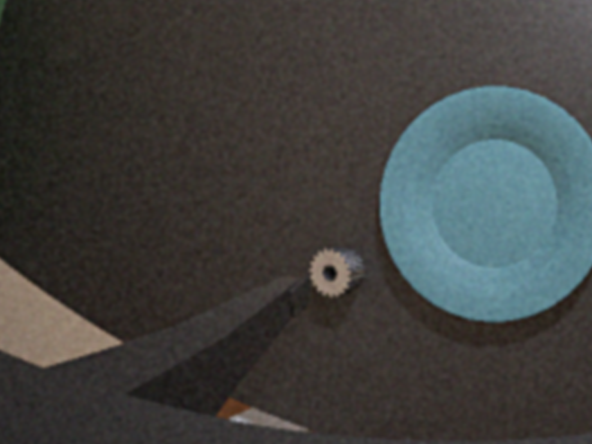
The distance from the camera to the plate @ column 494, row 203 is 286 millimeters.
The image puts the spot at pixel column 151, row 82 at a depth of 485 millimeters.
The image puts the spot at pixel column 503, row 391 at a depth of 291 millimeters.
